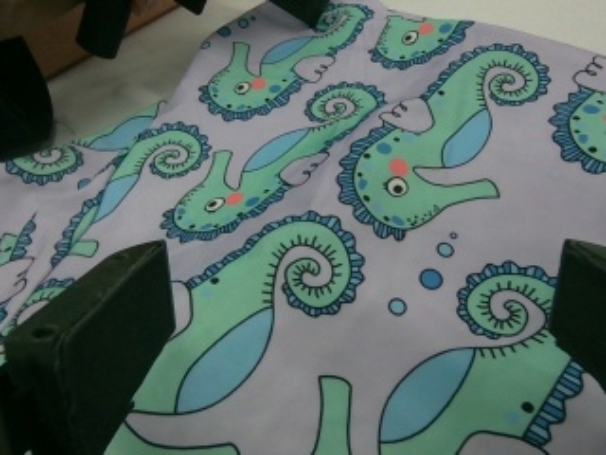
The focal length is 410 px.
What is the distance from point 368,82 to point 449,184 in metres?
0.082

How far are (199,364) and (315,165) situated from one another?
9.3 centimetres

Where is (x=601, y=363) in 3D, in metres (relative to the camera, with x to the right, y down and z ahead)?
(0.056, 0.025, 0.074)

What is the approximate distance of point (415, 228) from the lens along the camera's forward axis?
0.504 ft

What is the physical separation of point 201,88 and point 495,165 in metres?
0.165

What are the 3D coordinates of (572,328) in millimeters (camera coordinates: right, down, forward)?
(54, 20, 80)

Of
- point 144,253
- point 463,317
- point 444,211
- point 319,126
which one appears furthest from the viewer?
point 319,126

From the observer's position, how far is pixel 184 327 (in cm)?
14.7

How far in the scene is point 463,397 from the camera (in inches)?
4.78

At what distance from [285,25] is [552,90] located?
0.514 ft

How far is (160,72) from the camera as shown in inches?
11.02

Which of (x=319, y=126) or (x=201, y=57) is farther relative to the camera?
(x=201, y=57)

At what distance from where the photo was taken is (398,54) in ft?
0.720

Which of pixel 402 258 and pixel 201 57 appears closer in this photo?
pixel 402 258

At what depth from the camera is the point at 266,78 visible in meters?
0.234

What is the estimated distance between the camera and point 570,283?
8.0cm

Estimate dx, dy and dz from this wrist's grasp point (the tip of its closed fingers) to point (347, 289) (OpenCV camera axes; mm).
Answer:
(2, 16, 36)

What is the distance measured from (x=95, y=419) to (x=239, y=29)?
23.9cm

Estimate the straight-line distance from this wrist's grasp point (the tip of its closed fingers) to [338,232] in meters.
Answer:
0.045

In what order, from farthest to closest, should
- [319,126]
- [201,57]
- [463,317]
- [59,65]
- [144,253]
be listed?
[59,65], [201,57], [319,126], [463,317], [144,253]

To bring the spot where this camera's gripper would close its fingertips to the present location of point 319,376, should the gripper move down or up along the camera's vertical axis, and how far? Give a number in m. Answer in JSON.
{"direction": "down", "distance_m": 0.042}

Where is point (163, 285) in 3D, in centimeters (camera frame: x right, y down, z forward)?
(-3.0, 1.2, 9.0)

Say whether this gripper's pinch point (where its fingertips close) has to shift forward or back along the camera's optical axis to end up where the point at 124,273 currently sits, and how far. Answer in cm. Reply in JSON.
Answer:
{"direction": "back", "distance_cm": 3.4}

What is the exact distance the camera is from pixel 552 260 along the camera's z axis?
14.0 cm

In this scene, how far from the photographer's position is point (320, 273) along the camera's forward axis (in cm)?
15.1

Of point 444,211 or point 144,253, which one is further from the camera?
point 444,211

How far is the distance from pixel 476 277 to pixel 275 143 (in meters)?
0.115
